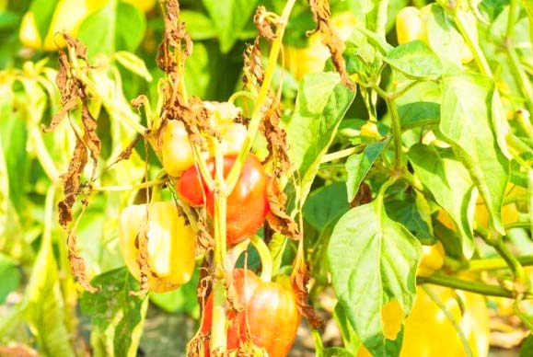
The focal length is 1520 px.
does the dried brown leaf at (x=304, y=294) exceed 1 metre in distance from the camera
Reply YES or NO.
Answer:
YES.
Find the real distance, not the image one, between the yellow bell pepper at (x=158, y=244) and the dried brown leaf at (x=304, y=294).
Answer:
0.14 metres.
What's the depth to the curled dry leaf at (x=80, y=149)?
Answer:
1.34 metres.
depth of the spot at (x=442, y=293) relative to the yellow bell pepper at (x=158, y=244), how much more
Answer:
0.27 metres.
